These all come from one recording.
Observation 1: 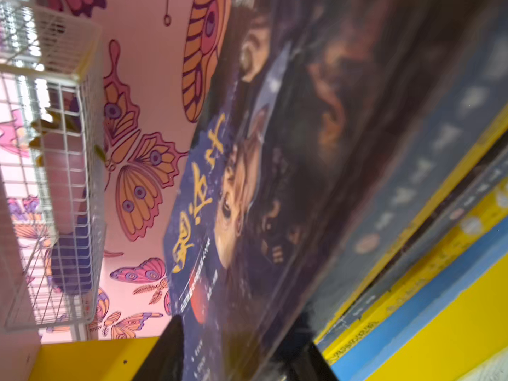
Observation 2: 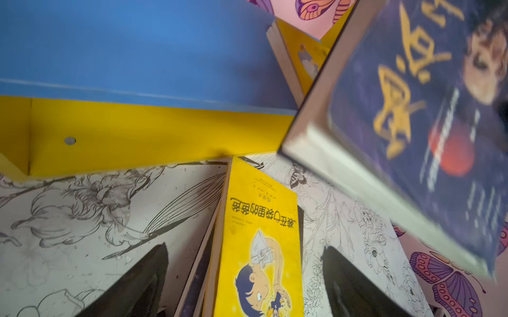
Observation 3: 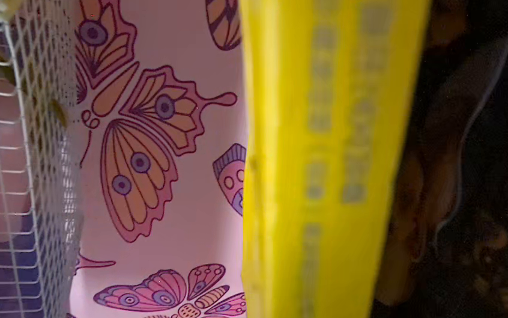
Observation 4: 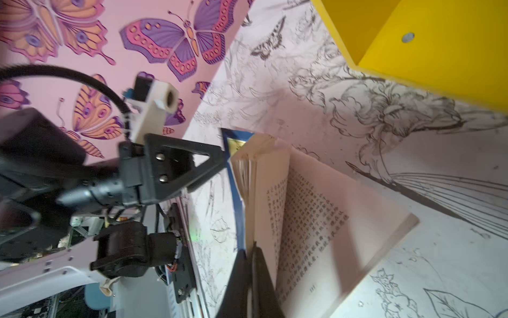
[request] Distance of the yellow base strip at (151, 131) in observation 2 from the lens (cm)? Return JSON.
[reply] {"result_cm": 26.1}
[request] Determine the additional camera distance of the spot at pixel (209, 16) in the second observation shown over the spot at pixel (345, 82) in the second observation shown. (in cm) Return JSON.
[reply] {"result_cm": 12.5}
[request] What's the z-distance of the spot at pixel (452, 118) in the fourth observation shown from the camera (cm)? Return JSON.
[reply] {"result_cm": 16.3}
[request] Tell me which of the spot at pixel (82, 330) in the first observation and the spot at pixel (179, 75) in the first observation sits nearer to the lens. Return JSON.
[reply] {"result": "spot at pixel (179, 75) in the first observation"}
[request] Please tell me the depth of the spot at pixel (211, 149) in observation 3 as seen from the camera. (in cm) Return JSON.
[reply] {"result_cm": 42.2}
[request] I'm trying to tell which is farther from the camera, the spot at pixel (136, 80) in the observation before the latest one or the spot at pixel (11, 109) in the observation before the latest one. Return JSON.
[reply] {"result": "spot at pixel (136, 80) in the observation before the latest one"}
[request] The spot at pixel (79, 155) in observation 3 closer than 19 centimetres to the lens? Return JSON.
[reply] {"result": false}
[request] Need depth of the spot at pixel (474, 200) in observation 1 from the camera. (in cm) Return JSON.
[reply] {"result_cm": 8.5}
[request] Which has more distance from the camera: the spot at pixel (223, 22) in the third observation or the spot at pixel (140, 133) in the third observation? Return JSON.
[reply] {"result": "spot at pixel (140, 133) in the third observation"}
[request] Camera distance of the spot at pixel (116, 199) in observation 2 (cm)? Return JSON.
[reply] {"result_cm": 21.8}
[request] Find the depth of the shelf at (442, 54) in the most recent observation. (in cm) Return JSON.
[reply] {"result_cm": 16.6}
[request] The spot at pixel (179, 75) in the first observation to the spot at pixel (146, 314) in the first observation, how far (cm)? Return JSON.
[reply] {"result_cm": 58.0}
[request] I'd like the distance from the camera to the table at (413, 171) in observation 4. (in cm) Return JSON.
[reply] {"result_cm": 17.4}
